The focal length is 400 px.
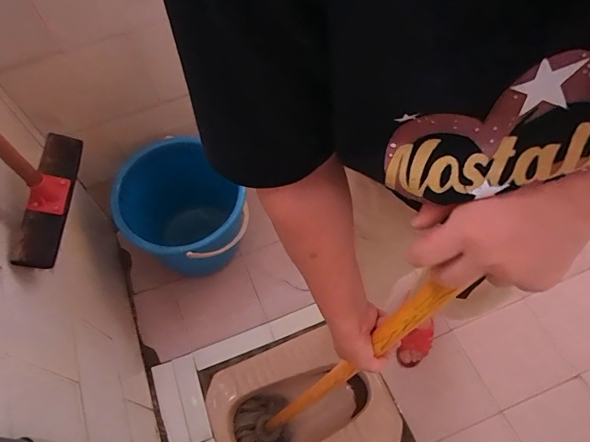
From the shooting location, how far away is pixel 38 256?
0.660 meters

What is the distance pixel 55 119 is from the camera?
992 millimetres

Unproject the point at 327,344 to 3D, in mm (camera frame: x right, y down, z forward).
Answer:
(91, 354, 1117)

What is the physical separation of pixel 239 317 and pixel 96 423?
563 millimetres

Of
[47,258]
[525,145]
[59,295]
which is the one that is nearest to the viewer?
[525,145]

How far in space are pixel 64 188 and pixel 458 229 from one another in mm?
702

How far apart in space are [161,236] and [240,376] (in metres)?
0.491

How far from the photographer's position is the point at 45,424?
59.4 cm

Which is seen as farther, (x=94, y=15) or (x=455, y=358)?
(x=455, y=358)

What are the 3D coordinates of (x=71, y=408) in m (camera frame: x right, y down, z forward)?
(-0.389, 0.327, 0.660)

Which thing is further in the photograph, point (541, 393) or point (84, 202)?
point (84, 202)

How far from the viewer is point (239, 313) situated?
4.103 ft

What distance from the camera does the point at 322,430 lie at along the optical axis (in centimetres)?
110.3

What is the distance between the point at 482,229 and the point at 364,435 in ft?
3.196

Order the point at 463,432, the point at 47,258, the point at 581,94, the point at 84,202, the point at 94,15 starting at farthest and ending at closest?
the point at 84,202
the point at 463,432
the point at 94,15
the point at 47,258
the point at 581,94

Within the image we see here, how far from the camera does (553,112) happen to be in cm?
22.0

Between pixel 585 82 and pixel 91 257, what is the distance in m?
1.145

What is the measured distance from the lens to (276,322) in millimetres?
1218

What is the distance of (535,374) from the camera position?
41.99 inches

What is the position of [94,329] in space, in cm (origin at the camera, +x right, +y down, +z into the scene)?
(-44.4, 24.1, 86.0)

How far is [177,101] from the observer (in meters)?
1.165

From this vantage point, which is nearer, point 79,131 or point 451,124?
point 451,124

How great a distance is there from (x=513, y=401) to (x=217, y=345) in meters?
0.831
